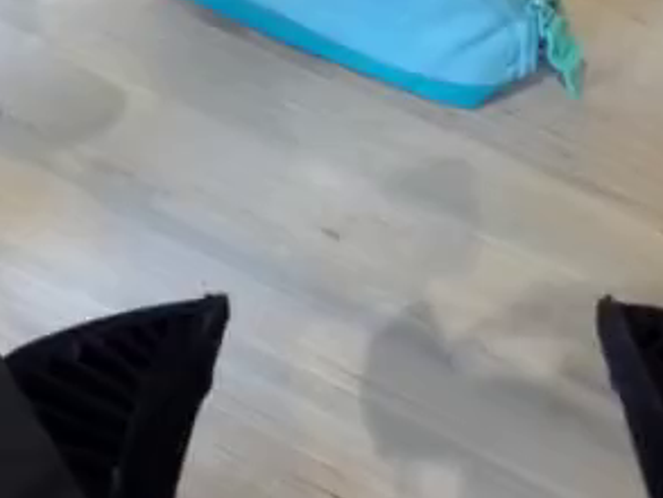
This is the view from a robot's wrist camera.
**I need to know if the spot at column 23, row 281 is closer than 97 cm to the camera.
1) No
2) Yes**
2

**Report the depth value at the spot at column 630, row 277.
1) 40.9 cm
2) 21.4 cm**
1

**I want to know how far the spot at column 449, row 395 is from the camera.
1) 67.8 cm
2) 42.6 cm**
2

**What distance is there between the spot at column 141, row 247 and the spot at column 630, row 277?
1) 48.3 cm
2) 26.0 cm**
2

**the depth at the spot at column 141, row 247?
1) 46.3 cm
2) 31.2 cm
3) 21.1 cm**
1

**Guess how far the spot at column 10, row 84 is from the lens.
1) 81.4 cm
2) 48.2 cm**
2

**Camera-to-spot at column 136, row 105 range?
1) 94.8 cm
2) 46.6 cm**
2

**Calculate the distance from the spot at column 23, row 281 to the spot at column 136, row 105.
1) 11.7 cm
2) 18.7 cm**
1

